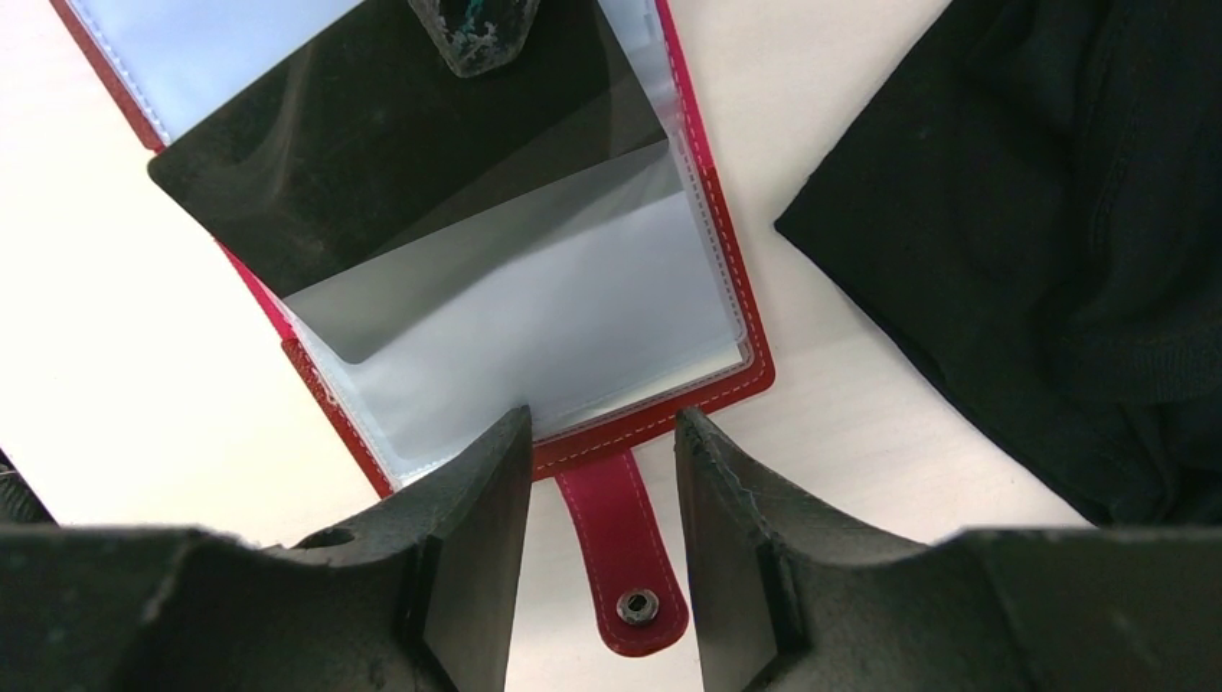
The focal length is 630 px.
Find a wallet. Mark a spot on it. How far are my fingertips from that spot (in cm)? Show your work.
Where the fingertips would meet: at (601, 418), depth ≈ 15.0 cm
Wallet: at (469, 224), depth ≈ 12.6 cm
Ahead = object depth - fingertip depth = 12.6 - 15.0 = -2.4 cm
Right of the fingertips ≈ -2.7 cm
Down from the fingertips ≈ -4.2 cm
Straight-line distance = √(ahead² + right² + down²) = √((-2.4)² + (-2.7)² + (-4.2)²) = 5.5 cm
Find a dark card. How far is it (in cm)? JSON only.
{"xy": [366, 147], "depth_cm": 11.5}
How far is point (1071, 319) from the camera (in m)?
0.148
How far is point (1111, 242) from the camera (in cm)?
13.5
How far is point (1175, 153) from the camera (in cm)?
12.9
